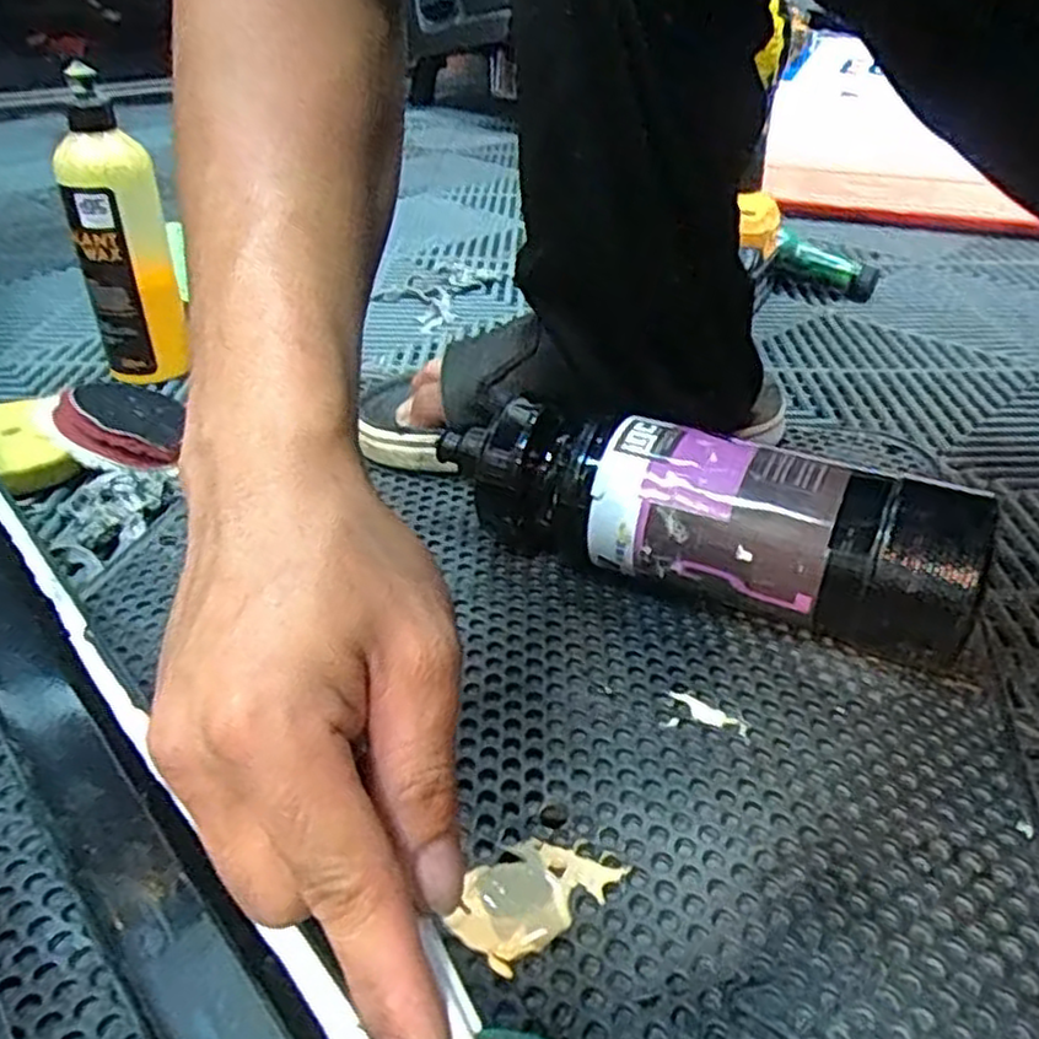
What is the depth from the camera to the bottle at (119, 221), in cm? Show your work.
Edges: (72, 61), (162, 382)
Real span parallel to the image plane ~ 24.2 cm
Span in pixels = sqrt((162 - 72)**2 + (382 - 61)**2) = 333 px
Focal length ~ 860 px
Depth = focal length * real span / span in pixels = 860 * 24.2 / 333 = 62.5 cm
